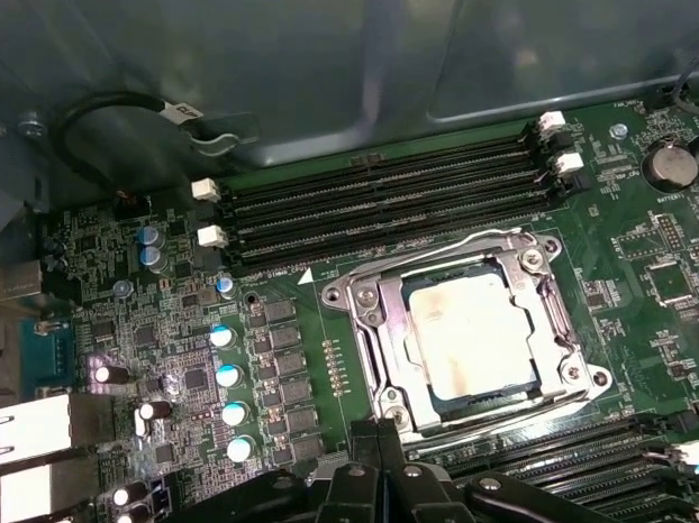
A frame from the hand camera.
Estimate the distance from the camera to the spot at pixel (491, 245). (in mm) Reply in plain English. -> That's 184 millimetres.
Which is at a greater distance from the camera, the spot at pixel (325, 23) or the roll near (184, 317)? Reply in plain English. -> This photo doesn't show any roll.
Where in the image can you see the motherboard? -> (272, 319)
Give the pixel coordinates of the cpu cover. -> (378, 331)
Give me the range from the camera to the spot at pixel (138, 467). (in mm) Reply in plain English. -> I'd estimate 159 millimetres.
